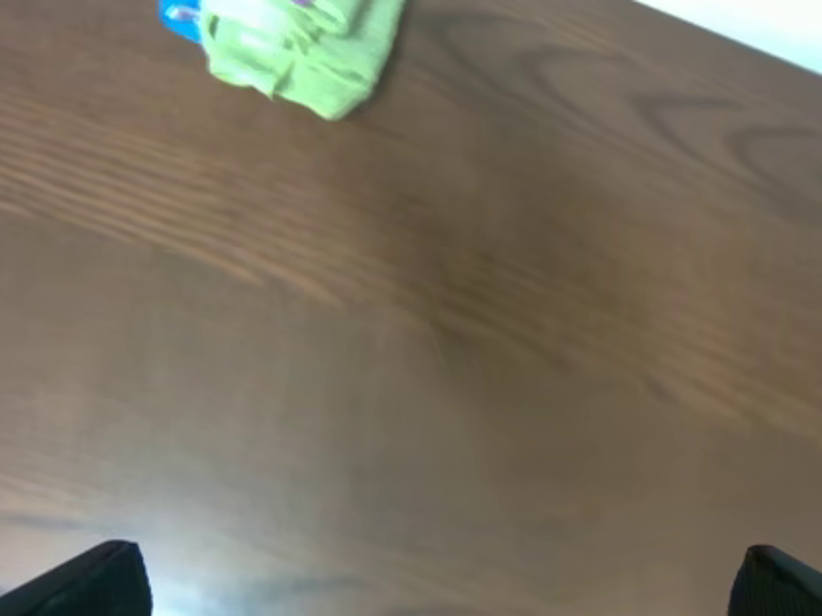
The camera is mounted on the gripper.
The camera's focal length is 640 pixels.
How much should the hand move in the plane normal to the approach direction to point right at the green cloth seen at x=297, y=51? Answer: 94 mm left, 64 mm up
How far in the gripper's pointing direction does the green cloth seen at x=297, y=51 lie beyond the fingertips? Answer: 404 mm
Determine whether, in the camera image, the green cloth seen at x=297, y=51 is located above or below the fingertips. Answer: above
